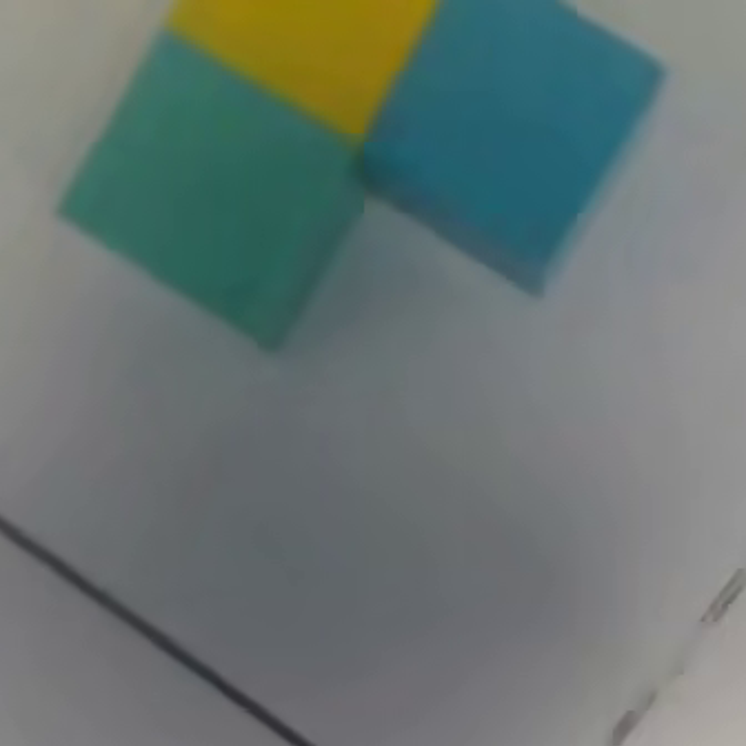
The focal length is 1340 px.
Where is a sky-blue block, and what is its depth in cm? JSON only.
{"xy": [509, 121], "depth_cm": 23.4}
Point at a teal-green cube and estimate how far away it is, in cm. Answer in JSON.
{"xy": [214, 183], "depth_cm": 23.5}
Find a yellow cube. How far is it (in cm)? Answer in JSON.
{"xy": [331, 56], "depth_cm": 23.4}
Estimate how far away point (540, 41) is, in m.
0.234
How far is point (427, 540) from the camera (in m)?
0.282
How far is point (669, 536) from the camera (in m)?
0.282
